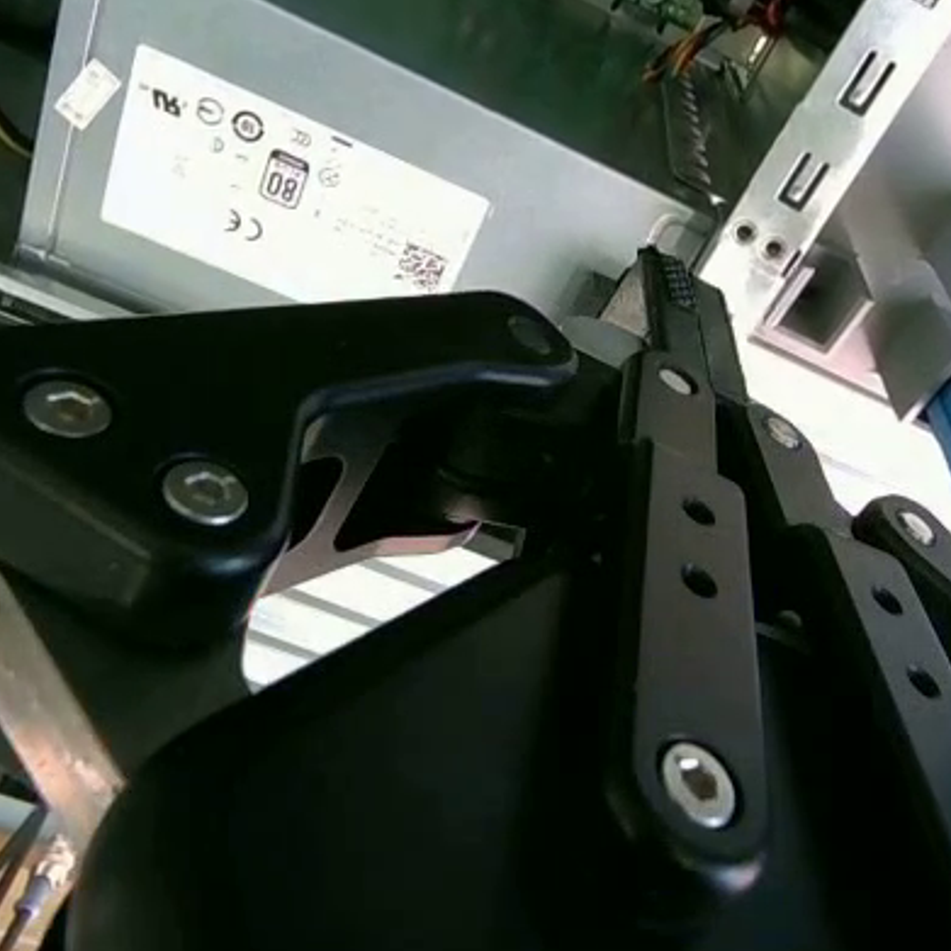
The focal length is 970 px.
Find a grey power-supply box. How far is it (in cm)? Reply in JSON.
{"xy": [314, 98], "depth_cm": 19.9}
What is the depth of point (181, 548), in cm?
7.1
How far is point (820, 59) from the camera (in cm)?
18.2
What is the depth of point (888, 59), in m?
0.176
